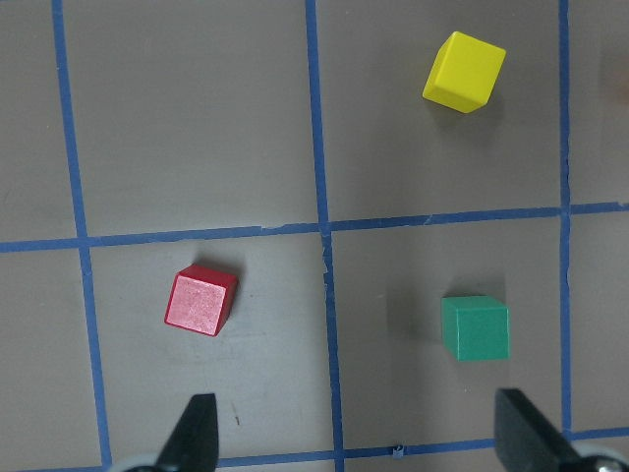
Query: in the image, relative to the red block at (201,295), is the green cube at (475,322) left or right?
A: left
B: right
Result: B
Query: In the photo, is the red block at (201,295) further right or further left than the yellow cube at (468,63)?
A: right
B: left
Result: B
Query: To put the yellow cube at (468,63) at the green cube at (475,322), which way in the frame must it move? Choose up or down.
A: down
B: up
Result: A
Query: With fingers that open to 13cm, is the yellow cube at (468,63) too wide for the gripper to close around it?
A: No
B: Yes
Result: A
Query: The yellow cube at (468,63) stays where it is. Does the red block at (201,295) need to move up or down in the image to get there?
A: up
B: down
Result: A
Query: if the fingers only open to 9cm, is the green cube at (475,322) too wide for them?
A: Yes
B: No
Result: B
